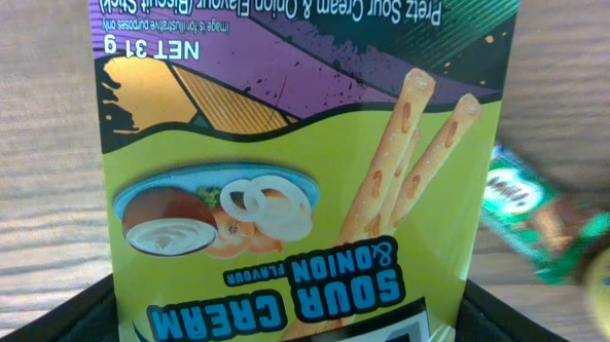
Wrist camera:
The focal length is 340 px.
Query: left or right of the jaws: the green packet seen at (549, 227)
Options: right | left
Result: right
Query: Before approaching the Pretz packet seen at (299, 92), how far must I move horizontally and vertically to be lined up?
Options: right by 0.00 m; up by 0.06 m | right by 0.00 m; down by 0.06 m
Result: right by 0.00 m; up by 0.06 m
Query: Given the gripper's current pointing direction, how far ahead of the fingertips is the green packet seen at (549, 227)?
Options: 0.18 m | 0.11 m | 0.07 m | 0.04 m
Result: 0.04 m
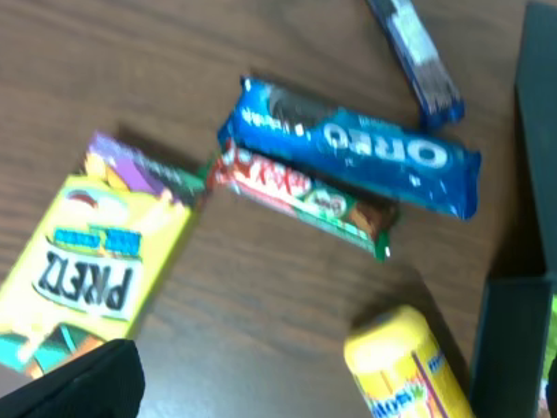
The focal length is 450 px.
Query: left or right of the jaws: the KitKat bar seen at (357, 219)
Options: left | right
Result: right
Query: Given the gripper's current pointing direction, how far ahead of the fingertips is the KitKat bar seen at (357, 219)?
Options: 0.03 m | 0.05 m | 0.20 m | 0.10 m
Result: 0.20 m
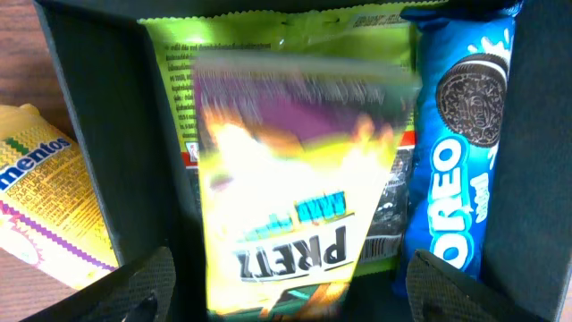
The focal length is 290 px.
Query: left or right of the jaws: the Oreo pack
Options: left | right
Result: right
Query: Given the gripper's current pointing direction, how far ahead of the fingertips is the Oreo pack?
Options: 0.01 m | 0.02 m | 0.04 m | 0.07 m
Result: 0.07 m
